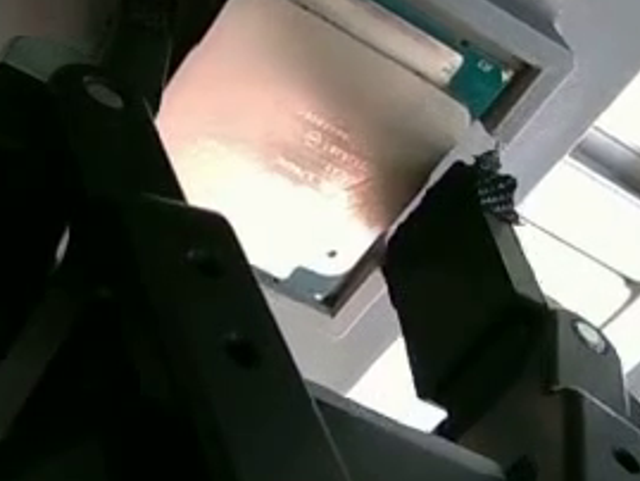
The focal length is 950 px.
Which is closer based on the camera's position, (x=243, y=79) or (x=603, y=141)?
(x=243, y=79)

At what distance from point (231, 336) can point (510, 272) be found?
0.056 metres

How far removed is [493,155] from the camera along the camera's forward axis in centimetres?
15.1

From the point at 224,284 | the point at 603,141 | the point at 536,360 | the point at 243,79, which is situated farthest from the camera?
the point at 603,141

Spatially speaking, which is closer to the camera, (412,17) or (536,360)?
(536,360)

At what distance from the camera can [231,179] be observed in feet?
0.485

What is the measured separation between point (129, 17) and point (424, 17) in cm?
4.3

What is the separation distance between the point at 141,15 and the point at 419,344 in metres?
0.061

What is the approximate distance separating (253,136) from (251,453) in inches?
3.10

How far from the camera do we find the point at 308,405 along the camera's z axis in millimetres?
79

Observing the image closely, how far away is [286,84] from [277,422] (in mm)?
73

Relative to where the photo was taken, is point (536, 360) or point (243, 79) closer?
point (536, 360)

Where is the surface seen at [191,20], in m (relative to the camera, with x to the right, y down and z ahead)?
(-0.019, -0.033, 0.138)

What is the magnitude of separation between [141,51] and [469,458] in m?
0.066

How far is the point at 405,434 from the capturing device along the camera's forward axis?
92 mm

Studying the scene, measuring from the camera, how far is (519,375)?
4.56 inches

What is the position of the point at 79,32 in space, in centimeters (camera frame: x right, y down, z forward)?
(-3.8, -3.3, 14.7)

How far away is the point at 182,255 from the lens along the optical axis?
3.47 inches

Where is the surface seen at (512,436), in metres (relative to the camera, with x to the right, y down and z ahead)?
(0.021, 0.021, 0.107)

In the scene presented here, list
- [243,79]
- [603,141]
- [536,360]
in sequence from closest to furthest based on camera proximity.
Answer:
[536,360], [243,79], [603,141]

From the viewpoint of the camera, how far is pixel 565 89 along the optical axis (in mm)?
158

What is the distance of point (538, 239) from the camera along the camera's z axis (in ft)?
0.615

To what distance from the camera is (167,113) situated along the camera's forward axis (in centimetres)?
14.0
